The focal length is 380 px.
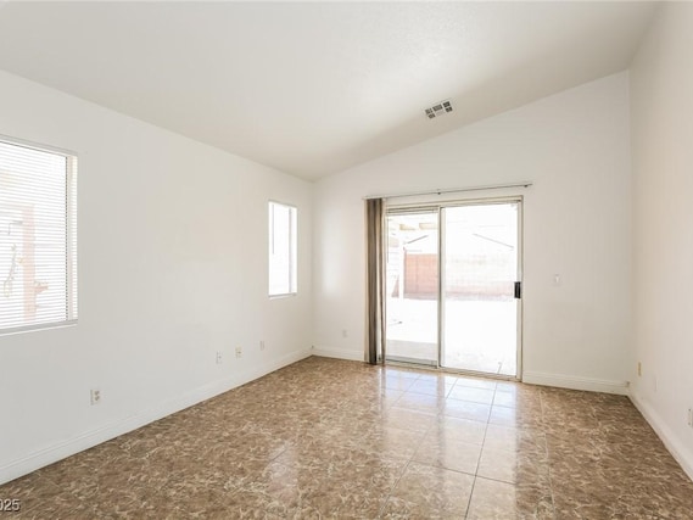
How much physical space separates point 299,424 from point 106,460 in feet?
4.73

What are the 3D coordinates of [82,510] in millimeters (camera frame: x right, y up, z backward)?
(-1511, -1434, -2150)

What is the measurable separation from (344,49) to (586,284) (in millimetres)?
3487

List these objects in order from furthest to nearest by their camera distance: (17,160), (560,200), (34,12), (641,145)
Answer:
1. (560,200)
2. (641,145)
3. (17,160)
4. (34,12)

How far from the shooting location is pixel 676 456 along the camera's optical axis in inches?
106

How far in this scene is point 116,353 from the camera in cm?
306

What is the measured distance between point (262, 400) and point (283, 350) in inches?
49.7

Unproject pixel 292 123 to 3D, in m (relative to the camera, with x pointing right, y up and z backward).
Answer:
(-0.53, 1.35, -3.74)

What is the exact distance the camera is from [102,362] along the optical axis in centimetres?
296

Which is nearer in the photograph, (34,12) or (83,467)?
(34,12)

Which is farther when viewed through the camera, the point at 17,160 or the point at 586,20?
the point at 586,20

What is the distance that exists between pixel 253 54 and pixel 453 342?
4.16 meters

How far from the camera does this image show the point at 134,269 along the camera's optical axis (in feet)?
10.5

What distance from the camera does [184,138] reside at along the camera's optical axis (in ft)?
12.0

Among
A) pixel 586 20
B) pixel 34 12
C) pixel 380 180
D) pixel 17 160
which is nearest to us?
pixel 34 12

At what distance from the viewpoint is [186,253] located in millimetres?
3692

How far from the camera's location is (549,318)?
14.3ft

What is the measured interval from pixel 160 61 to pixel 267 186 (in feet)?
7.67

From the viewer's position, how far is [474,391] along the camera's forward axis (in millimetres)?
4193

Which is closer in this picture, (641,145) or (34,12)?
(34,12)

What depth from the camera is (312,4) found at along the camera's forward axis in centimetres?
227

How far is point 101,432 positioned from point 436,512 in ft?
8.34

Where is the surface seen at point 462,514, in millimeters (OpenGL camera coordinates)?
(650, -1432, -2146)
